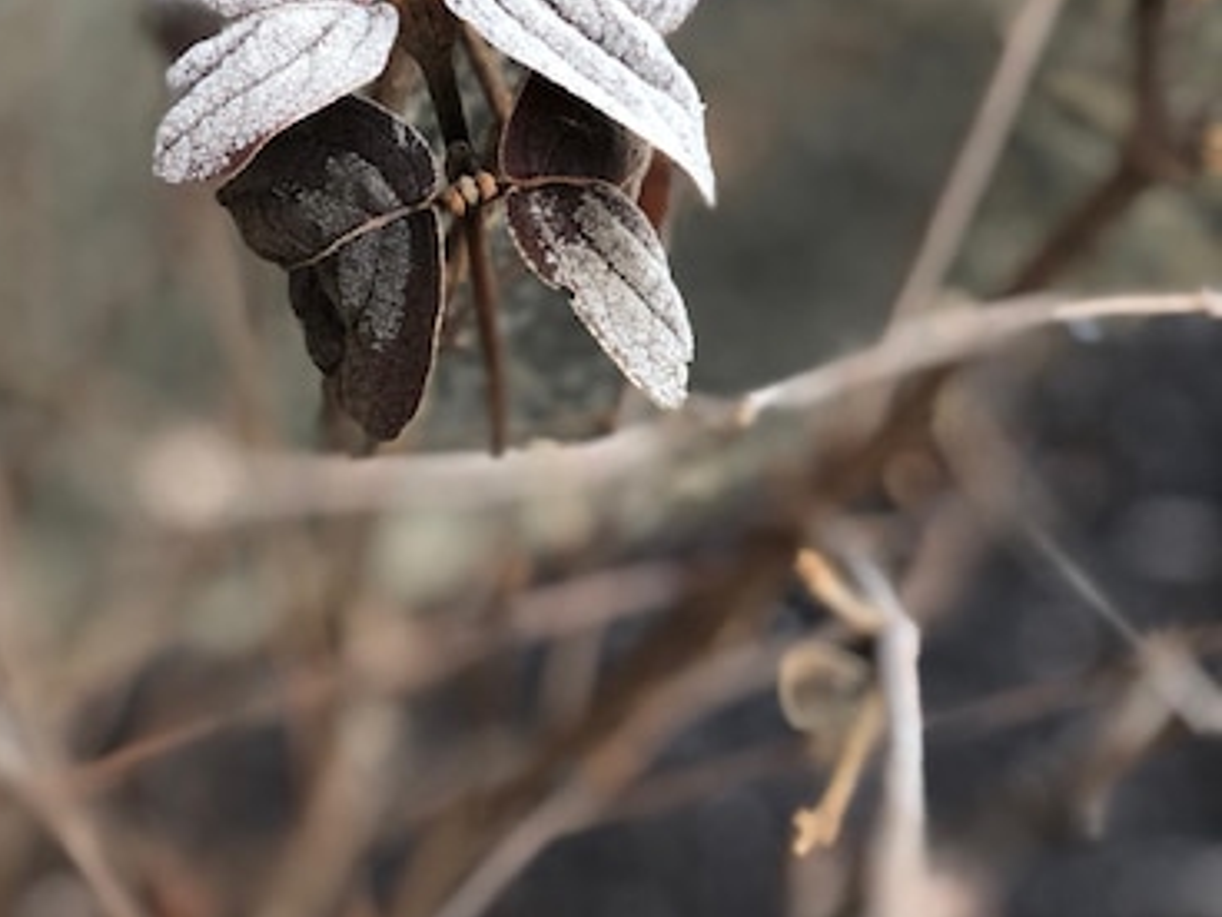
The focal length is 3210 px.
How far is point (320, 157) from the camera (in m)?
0.376
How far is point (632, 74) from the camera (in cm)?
35.8
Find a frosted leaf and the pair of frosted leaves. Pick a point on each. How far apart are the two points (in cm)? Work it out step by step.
Frosted leaf: at (353, 250), depth ≈ 37.7 cm
Pair of frosted leaves: at (376, 174), depth ≈ 37.6 cm
Difference across the image ≈ 0.9 cm
Depth difference = 37.7 − 37.6 = 0.1 cm
Straight-line distance = √(difference across the image² + depth difference²) = √(0.9² + 0.1²) = 0.9 cm
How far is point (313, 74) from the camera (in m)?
0.358
